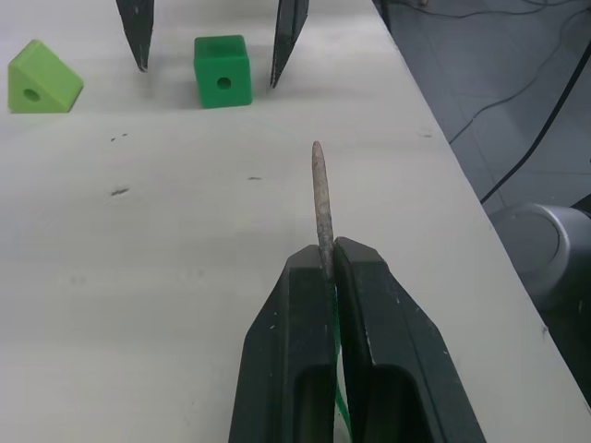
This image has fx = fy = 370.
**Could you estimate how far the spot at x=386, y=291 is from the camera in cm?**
7.1 cm

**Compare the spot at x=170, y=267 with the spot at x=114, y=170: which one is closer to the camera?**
The spot at x=170, y=267

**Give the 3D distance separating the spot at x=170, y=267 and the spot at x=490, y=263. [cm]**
12.6 cm

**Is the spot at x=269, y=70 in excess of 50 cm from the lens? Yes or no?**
No

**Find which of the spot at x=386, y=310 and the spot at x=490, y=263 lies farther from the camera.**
The spot at x=490, y=263

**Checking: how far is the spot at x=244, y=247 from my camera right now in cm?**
14.5 cm

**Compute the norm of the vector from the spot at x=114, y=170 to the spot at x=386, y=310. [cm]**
15.4 cm

